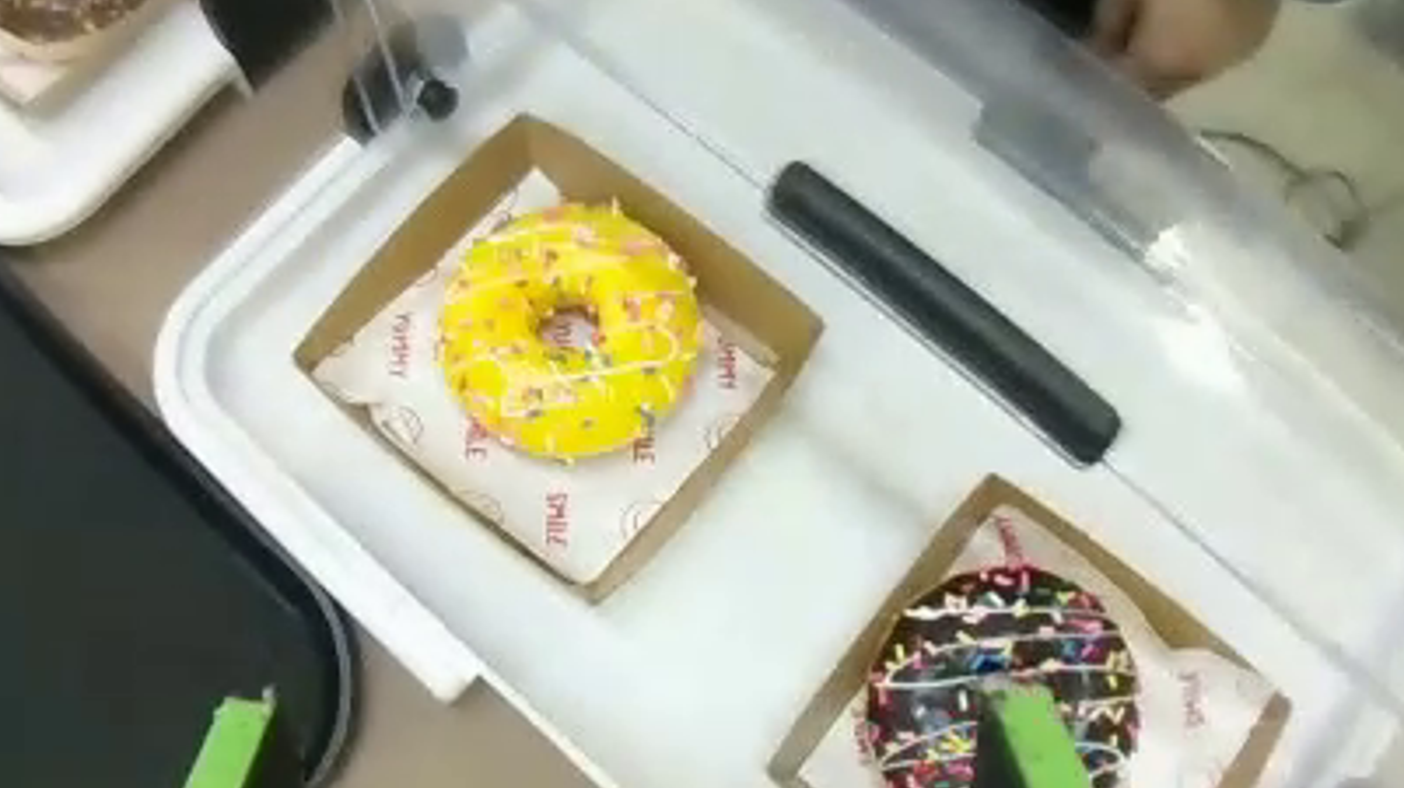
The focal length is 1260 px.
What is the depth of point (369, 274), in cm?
45.6
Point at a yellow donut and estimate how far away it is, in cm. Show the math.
Position in the image: (558, 401)
Edge pixels: (477, 421), (657, 240)
Apparent size = sqrt((657 - 477)^2 + (421 - 240)^2) = 255 px
Real size: about 8.9 cm
Distance = focal length * real size / apparent size = 1260 * 8.9 / 255 = 44.0 cm
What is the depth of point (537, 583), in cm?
43.2
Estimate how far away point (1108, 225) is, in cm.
28.1
